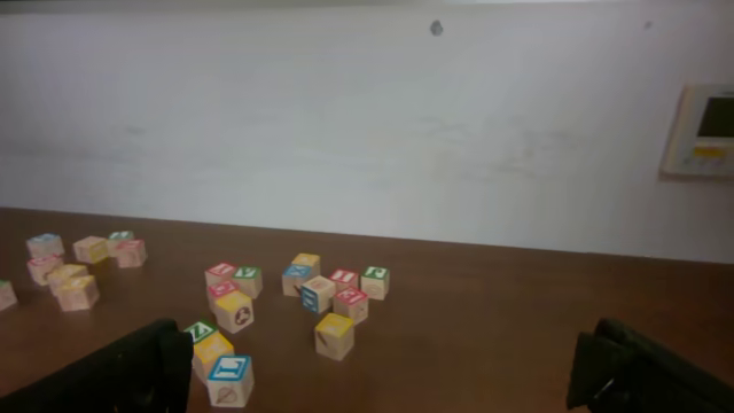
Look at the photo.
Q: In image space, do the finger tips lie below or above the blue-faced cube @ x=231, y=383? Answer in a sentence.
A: The finger tips appear above the blue-faced cube @ x=231, y=383 in the camera image.
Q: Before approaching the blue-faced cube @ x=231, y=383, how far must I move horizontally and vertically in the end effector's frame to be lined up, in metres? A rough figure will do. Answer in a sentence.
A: Move the gripper 0.11 m to the left and 0.20 m down.
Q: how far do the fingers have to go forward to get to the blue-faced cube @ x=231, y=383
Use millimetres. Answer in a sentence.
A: Measured along the approach axis, the fingertips are short of the blue-faced cube @ x=231, y=383 by 149 mm.
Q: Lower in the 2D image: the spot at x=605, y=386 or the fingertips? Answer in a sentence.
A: The spot at x=605, y=386 is lower in the 2D image.
